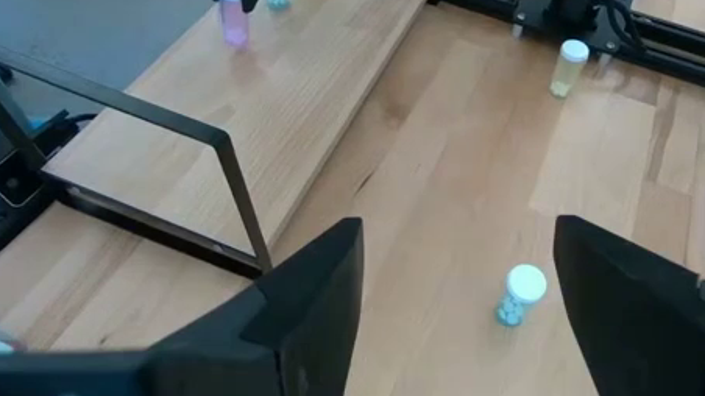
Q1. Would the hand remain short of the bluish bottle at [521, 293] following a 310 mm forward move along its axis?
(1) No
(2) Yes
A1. (1)

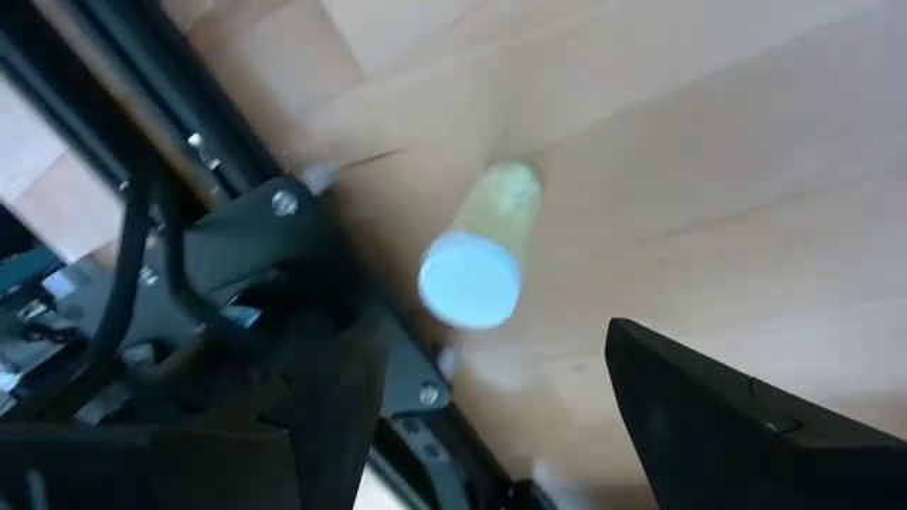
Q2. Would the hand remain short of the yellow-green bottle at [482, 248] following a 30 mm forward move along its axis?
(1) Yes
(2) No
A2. (2)

